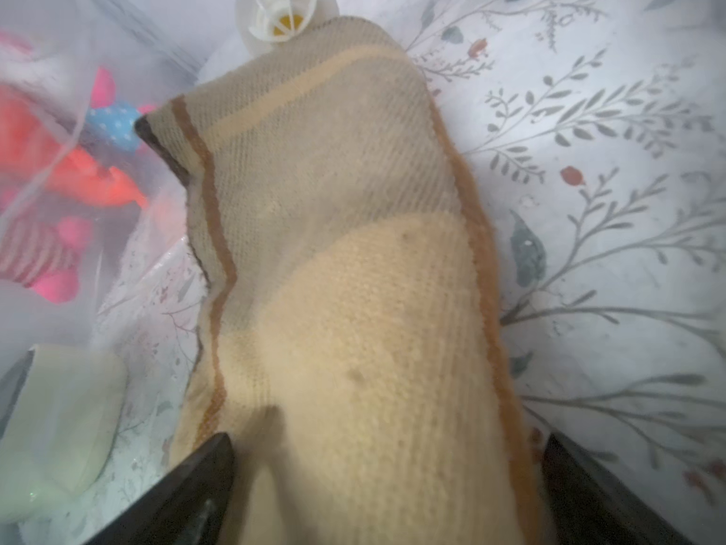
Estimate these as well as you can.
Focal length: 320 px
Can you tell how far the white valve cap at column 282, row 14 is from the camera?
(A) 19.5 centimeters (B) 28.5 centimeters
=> A
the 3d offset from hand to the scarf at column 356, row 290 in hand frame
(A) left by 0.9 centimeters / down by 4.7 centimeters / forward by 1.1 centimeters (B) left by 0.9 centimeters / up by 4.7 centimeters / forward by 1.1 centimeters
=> B
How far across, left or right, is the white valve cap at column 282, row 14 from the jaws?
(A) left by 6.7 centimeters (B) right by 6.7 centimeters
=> A
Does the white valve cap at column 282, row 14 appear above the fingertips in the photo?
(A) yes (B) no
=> A
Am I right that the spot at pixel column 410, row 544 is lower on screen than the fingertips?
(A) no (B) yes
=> B
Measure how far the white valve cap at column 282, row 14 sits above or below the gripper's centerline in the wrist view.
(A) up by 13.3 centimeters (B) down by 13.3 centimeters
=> A
